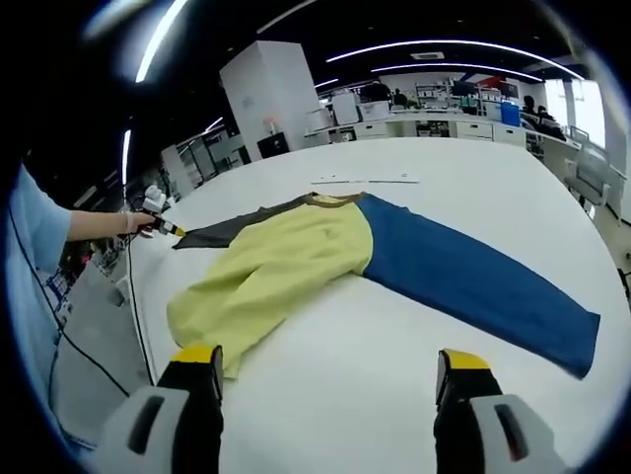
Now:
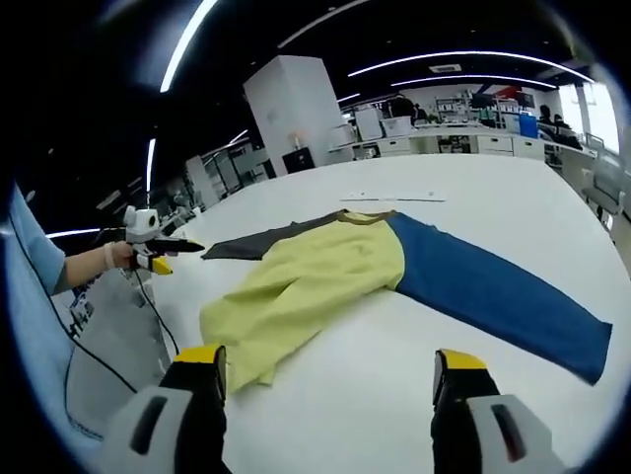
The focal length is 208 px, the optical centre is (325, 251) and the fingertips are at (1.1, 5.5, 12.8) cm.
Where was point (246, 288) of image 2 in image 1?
[211, 277]
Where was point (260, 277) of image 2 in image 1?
[226, 265]
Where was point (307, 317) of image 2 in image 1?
[271, 305]
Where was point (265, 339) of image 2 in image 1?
[230, 330]
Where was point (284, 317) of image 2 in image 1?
[248, 306]
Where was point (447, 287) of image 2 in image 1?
[417, 272]
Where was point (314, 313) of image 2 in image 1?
[278, 301]
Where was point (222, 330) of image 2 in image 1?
[188, 322]
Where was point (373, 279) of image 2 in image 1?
[339, 264]
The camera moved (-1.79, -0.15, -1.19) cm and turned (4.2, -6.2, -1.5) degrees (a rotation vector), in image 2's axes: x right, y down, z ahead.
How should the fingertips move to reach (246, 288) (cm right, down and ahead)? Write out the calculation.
In image 1: (211, 277)
Lens distortion: too large to triangulate
Depth by eye ≈ 28.2 cm
Right of the camera ≈ -11.4 cm
Down from the camera ≈ 5.4 cm
Offset = (right, down, depth) - fingertips = (-11.4, 5.4, 28.2) - (1.1, 5.5, 12.8) = (-12.5, -0.1, 15.4) cm
Would closing now pinch that exact spot? no
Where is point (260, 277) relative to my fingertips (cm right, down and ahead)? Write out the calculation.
In image 1: (226, 265)
Lens distortion: small
With the camera's turn undone = (226, 265) rotated by (-4.2, 6.2, 1.5) degrees = (251, 277)
Parallax in x = 251 - 260 = -9 px, too small to triangulate
Depth by eye ≈ 31.7 cm
Right of the camera ≈ -10.3 cm
Down from the camera ≈ 4.2 cm
Offset = (right, down, depth) - fingertips = (-10.3, 4.2, 31.7) - (1.1, 5.5, 12.8) = (-11.4, -1.3, 18.9) cm
Would closing now pinch that exact spot? no
